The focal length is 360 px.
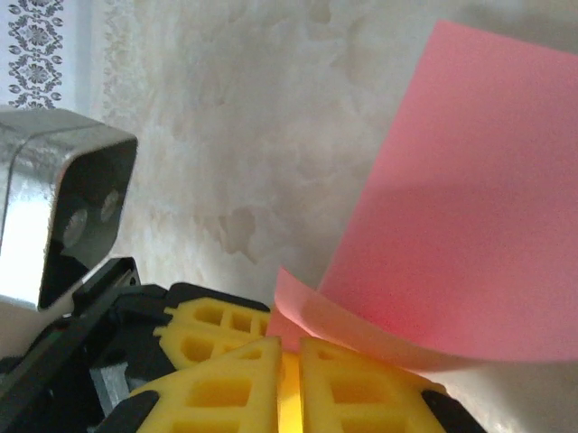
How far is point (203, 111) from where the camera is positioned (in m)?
0.225

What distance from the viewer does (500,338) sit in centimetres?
8.1

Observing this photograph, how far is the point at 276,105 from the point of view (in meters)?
0.162

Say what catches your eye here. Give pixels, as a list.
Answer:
- paper (303, 307)

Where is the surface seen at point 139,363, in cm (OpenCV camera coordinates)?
(-4.2, 4.0, 9.8)

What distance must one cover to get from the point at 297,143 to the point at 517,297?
0.100m

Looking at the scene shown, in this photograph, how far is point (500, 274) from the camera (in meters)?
0.079

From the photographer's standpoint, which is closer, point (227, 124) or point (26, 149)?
point (26, 149)

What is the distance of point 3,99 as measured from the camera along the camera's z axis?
565 mm

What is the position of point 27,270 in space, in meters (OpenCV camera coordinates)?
(-0.058, 0.011, 0.078)

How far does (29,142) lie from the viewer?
0.239ft

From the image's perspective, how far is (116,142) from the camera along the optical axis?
0.094 meters

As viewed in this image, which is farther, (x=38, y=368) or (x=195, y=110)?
(x=195, y=110)

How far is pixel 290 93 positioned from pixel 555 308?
4.83 inches

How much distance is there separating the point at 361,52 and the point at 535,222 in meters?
0.080

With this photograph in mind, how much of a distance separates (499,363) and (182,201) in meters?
0.214

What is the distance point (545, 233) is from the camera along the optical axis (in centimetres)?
7.3

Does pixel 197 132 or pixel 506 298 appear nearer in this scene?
pixel 506 298
